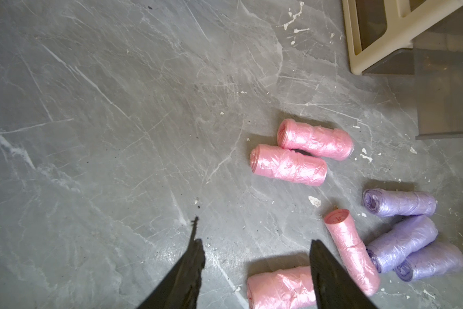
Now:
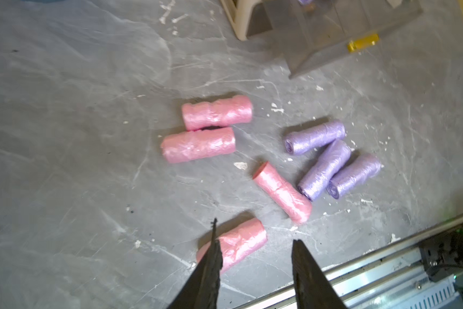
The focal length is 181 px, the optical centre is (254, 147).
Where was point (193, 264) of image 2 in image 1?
[237, 289]
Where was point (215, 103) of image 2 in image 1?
[317, 129]
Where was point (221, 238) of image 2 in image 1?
[280, 276]
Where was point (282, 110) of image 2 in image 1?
[370, 159]
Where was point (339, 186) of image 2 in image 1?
[415, 270]
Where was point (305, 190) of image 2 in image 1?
[378, 258]
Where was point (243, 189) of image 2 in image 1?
[310, 227]
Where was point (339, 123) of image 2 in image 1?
[431, 199]
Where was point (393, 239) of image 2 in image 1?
out of view
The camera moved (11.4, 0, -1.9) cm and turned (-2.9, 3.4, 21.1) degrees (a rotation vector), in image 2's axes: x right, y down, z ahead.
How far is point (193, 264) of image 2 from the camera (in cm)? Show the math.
Same point in image 1: (237, 289)
Lens distortion: small, but non-square pixels can throw off triangulation
Estimated depth ≈ 26.2 cm
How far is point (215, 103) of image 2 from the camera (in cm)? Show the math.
Same point in image 1: (317, 129)
Lens distortion: small
Corrected for the turn = (317, 129) rotated by (2.9, -3.4, -21.1) degrees = (294, 101)
Shift in x = 294 - 215 = 79 px
Pixels from centre = 294 - 254 = 40 px
Depth = (focal length × move right - pixels from centre × move ahead) / shift = (181 × 11.4 - 40 × (-1.9)) / 79 = (2063.4 - (-76)) / 79 = 2139.4 / 79 = 27.1 cm
